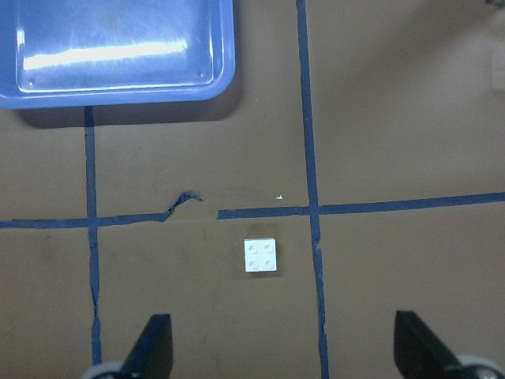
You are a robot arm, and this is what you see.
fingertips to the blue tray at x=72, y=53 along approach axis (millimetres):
260
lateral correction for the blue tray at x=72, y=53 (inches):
8 to the left
